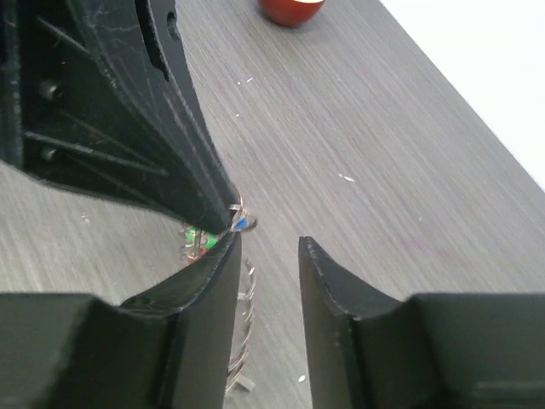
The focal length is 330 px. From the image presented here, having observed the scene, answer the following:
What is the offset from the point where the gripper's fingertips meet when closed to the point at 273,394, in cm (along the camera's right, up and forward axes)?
(0.3, -15.2, 14.6)

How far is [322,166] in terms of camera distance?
423 mm

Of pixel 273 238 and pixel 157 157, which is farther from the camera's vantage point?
pixel 273 238

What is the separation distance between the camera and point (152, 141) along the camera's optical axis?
0.113 m

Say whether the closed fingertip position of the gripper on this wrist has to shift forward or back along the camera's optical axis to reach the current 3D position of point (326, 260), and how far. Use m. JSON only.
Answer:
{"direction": "back", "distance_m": 0.037}

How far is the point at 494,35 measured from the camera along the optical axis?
0.543m

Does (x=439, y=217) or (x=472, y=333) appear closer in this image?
(x=472, y=333)

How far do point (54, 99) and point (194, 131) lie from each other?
0.045 metres

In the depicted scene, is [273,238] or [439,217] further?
[439,217]

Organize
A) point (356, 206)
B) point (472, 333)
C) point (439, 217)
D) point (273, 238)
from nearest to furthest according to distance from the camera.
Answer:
point (472, 333) → point (273, 238) → point (356, 206) → point (439, 217)

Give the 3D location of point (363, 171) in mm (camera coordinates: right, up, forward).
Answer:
(118, 43, 440)

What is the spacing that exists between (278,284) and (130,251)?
146 millimetres

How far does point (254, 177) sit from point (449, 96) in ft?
1.332

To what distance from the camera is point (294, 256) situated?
14.14 inches

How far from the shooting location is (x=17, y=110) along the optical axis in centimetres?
9.7

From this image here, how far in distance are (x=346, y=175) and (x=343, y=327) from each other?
1.245 ft

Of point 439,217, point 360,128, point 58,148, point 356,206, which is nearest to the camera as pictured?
point 58,148

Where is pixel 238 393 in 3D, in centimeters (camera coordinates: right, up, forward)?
(-3.0, -16.4, 28.8)

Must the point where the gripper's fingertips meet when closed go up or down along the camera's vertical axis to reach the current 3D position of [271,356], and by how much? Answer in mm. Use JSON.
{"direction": "down", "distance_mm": 124}

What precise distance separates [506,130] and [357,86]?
0.288 meters

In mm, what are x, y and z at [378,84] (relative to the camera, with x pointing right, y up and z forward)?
(167, 190, 528)

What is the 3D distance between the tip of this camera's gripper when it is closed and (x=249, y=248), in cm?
20.2

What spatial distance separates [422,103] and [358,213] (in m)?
0.260

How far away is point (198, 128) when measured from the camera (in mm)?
125

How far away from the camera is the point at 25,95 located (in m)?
0.095

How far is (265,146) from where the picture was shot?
0.410 m

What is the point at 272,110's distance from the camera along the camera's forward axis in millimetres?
439
